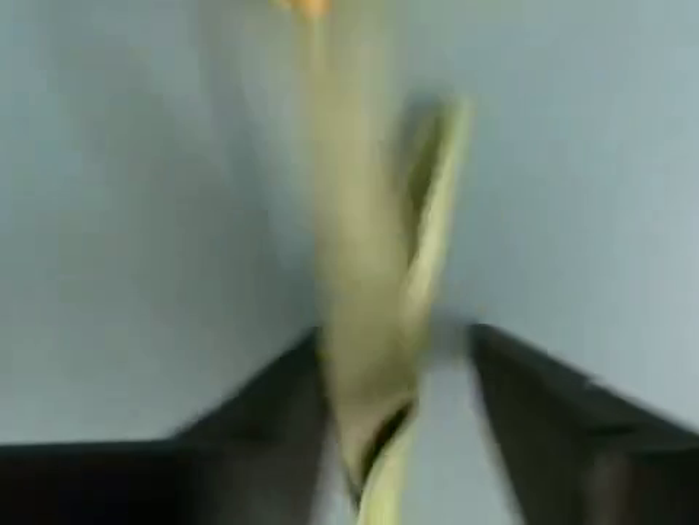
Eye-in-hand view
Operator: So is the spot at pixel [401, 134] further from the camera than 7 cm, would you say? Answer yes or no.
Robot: Yes
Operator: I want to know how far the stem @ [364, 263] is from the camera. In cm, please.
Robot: Approximately 10.2 cm
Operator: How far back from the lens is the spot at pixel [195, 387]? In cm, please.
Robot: Approximately 11.8 cm
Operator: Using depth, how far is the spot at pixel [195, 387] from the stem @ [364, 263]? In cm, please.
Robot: Approximately 5.3 cm
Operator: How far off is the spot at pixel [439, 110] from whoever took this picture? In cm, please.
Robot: Approximately 9.9 cm
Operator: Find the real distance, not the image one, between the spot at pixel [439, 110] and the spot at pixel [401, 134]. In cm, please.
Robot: Approximately 1.0 cm
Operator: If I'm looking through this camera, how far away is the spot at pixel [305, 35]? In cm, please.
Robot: Approximately 9.3 cm
